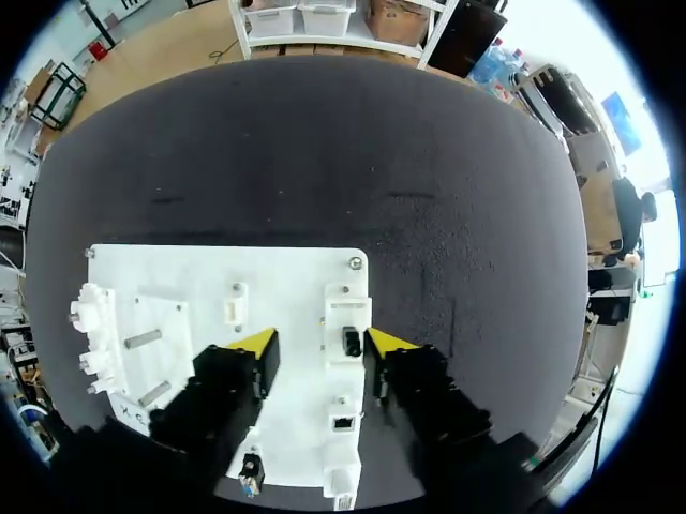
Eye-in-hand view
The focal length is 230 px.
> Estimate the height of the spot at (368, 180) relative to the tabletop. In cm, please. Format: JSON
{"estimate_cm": 0.0}
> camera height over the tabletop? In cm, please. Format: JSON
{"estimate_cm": 16.8}
